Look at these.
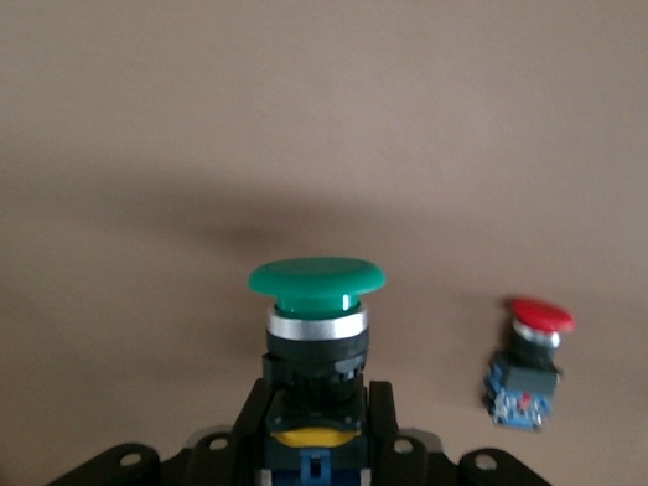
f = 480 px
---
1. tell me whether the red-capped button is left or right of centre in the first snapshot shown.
right
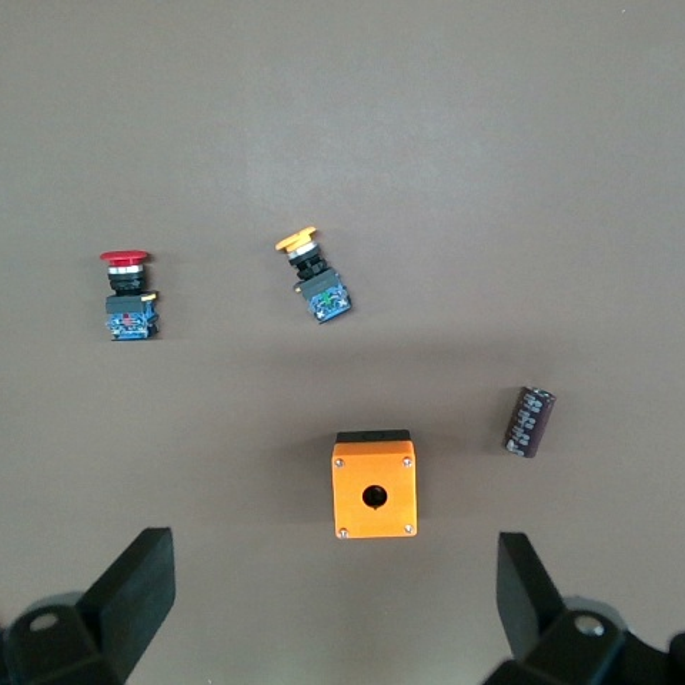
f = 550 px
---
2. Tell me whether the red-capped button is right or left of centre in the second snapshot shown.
left
